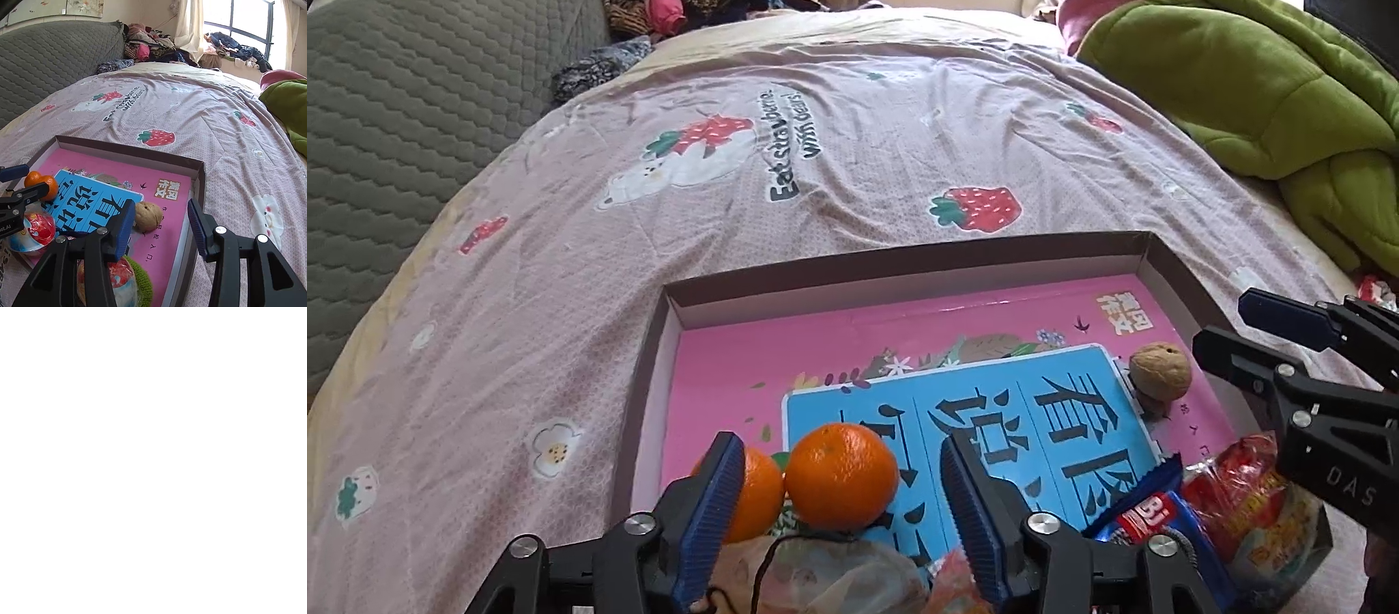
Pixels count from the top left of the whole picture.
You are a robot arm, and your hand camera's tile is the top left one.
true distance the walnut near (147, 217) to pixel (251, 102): 53.7 centimetres
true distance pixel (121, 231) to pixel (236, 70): 278.3 centimetres
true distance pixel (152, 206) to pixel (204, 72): 116.6 centimetres
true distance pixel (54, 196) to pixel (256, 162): 35.6 centimetres
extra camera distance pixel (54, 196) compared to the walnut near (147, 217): 3.5 centimetres
